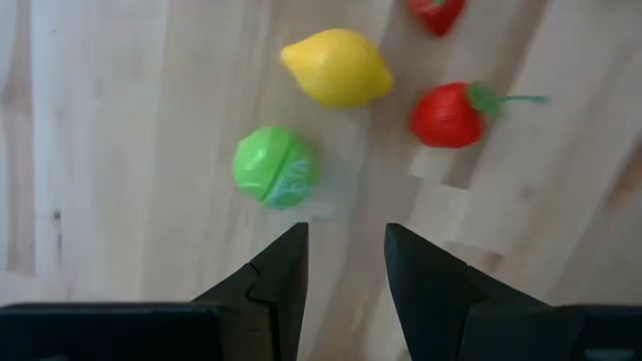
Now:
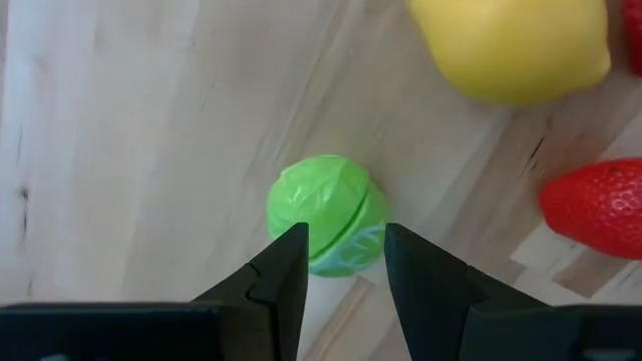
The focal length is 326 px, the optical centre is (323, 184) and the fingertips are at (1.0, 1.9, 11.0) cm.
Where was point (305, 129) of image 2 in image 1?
[250, 116]
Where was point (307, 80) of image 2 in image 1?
[244, 86]
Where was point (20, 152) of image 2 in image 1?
[50, 183]
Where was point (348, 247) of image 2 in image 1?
[287, 177]
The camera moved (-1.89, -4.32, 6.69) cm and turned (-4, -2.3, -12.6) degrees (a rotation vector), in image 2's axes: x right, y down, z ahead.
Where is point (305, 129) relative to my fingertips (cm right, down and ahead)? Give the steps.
In image 1: (250, 116)
Lens distortion: small
Corrected for the turn = (250, 116) rotated by (4, 2.3, 12.6) degrees = (282, 79)
Disparity in y = 79 − 129 = -50 px
Pixels from centre = 79 − 184 = -105 px
Depth = (focal length × move down − pixels from centre × move ahead) / disparity = (326 × (-4.32) − (-105) × 6.69) / (-50) = (-1408.32 − (-702.45)) / (-50) = -705.87 / (-50) = 14.1 cm
Right of the camera = (x − centre x) × depth / focal length = (305 − 323) × 14.1 / 326 = -0.8 cm
Down from the camera = (y − centre y) × depth / focal length = (129 − 184) × 14.1 / 326 = -2.4 cm
From the fingertips = (right, down, depth) − fingertips = (-0.8, -2.4, 14.1) − (1.0, 1.9, 11.0) = (-1.8, -4.3, 3.1) cm
Between the fingers? no
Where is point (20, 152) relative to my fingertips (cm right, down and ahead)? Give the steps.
In image 1: (50, 183)
Lens distortion: small
Corrected for the turn = (50, 183) rotated by (4, 2.3, 12.6) degrees = (78, 104)
Disparity in x = 78 − 20 = 58 px
Pixels from centre = 78 − 323 = -245 px
Depth = (focal length × move right − pixels from centre × move ahead) / disparity = (326 × (-1.89) − (-245) × 6.69) / 58 = (-616.14 − (-1639.05)) / 58 = 1022.91 / 58 = 17.6 cm
Right of the camera ≈ -16.6 cm
Down from the camera ≈ -1.7 cm
From the fingertips = (right, down, depth) − fingertips = (-16.6, -1.7, 17.6) − (1.0, 1.9, 11.0) = (-17.6, -3.6, 6.6) cm
Between the fingers? no
